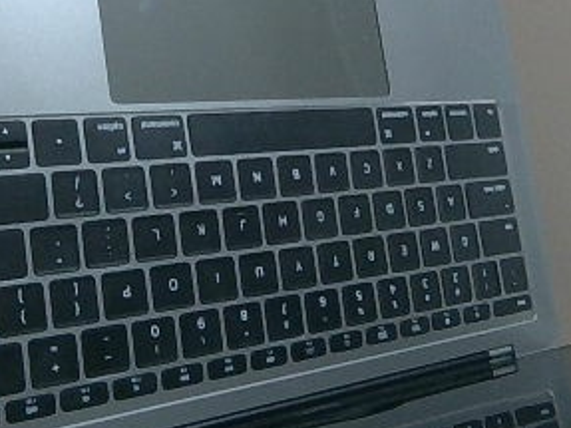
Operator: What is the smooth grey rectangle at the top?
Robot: a laptop trackpad
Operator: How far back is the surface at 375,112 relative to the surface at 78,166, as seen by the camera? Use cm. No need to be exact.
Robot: About 8 centimetres.
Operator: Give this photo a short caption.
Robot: Upside-down view of a laptop keyboard
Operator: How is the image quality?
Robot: slightly blurry and low resolution
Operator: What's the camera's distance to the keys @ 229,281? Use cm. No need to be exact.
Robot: About 36 centimetres.
